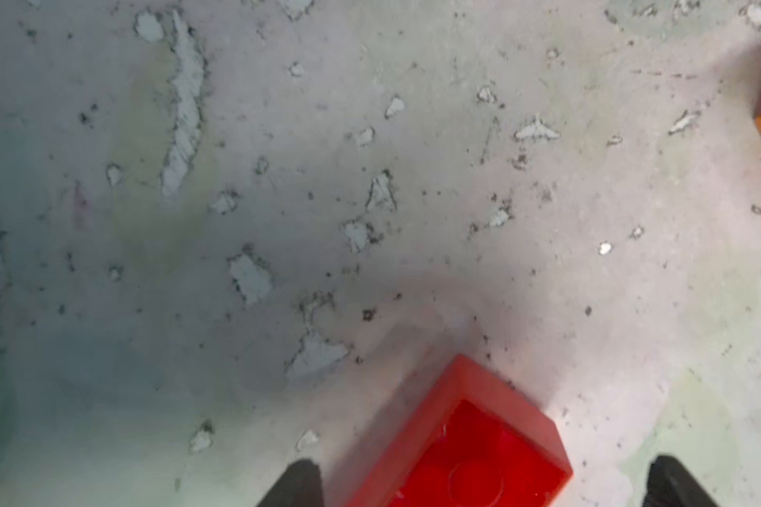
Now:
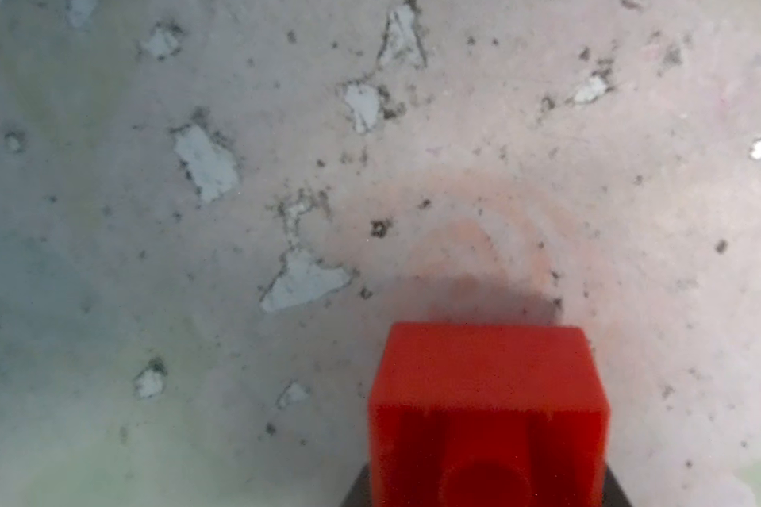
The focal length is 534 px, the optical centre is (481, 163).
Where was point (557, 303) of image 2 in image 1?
[488, 356]
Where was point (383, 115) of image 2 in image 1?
[370, 241]
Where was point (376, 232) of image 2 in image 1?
[366, 317]
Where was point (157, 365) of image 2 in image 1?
[207, 426]
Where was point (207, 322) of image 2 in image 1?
[245, 392]
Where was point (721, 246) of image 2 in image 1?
[588, 310]
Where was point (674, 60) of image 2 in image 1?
[547, 198]
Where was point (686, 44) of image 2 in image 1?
[554, 189]
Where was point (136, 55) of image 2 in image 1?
[206, 212]
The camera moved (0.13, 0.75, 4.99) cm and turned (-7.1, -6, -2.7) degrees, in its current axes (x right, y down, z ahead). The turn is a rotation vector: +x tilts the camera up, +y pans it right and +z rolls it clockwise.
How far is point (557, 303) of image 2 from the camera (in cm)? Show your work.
In image 1: (488, 356)
Lens distortion: small, but non-square pixels can throw off triangulation
Depth ≈ 8.9 cm
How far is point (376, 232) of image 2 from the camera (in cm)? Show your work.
In image 1: (366, 317)
Lens distortion: small, but non-square pixels can throw off triangulation
Depth ≈ 8.7 cm
